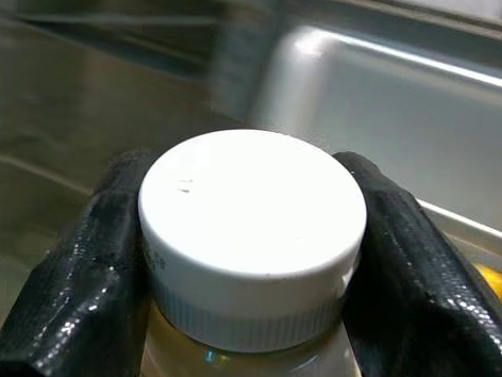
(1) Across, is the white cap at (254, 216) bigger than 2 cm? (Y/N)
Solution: Y
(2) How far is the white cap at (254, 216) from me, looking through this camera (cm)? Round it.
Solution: Somewhere near 7 cm.
